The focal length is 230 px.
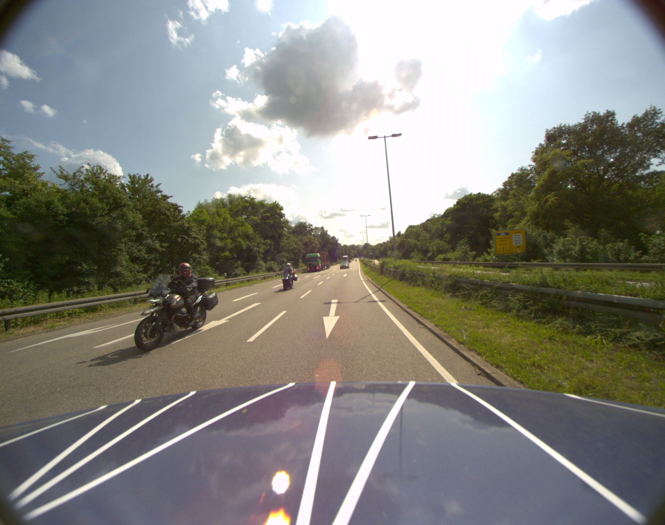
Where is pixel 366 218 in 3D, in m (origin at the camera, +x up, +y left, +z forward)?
(9.17, -6.48, 46.02)

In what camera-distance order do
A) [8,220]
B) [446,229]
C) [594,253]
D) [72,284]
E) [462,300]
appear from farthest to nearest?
1. [446,229]
2. [594,253]
3. [72,284]
4. [8,220]
5. [462,300]

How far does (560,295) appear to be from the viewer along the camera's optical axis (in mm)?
4188

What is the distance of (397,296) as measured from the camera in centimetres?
921

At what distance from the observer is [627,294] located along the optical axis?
135 inches

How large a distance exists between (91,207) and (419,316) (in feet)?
50.5

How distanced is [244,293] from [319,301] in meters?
7.40

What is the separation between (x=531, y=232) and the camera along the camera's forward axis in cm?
2196

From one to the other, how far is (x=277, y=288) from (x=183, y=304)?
37.8 ft

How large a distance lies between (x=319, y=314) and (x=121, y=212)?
43.3 ft

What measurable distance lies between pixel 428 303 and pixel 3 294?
49.6 feet

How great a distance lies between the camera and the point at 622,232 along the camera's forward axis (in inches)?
884

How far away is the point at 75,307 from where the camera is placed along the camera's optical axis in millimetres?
8161

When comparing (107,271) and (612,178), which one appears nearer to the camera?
(107,271)

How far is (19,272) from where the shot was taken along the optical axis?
31.3 feet

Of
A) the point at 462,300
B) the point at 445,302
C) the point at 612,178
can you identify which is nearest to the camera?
the point at 462,300

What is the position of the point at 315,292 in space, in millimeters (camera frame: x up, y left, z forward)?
(-1559, 1038, 13546)

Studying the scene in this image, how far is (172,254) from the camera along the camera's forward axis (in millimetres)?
18986

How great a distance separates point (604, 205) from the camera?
23.4m

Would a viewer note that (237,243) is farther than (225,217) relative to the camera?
Yes

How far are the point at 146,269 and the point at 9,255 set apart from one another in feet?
21.6

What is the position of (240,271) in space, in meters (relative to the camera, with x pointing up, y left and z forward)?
(-0.83, 11.56, 28.99)

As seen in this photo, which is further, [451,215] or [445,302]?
[451,215]
